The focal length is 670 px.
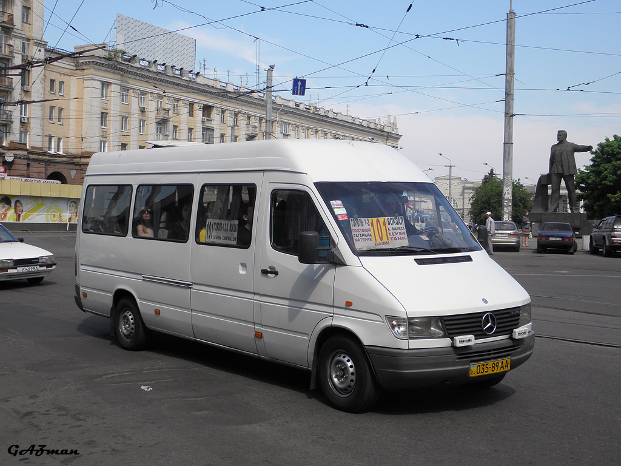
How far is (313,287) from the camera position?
5988 millimetres

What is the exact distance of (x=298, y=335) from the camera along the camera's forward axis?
242 inches

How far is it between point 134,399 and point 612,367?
5169 millimetres

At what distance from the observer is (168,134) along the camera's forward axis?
68.3 metres

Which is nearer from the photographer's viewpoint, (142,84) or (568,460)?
(568,460)

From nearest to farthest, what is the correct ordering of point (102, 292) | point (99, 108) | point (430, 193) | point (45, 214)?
point (430, 193), point (102, 292), point (45, 214), point (99, 108)

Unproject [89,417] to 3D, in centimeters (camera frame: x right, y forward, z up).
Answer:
(-184, 554, -153)

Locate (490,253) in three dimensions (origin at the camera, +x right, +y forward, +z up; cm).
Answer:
(296, 1092, -33)

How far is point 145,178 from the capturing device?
27.6 feet

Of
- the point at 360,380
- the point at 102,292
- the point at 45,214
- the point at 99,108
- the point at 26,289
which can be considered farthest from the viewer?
the point at 99,108

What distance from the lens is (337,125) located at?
68812 mm

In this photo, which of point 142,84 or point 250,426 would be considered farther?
point 142,84

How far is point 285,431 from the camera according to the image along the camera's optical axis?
517 cm

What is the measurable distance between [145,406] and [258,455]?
5.43 feet

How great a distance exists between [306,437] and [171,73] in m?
67.1

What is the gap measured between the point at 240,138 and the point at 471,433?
2877 inches

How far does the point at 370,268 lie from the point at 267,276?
1.28 metres

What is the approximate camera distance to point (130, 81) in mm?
64500

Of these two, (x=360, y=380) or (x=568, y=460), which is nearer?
(x=568, y=460)

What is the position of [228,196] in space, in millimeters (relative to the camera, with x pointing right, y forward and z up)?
(-876, 7102, 385)

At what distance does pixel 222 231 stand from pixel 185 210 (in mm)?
792

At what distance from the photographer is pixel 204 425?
5.34 meters

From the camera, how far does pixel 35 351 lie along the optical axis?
817cm
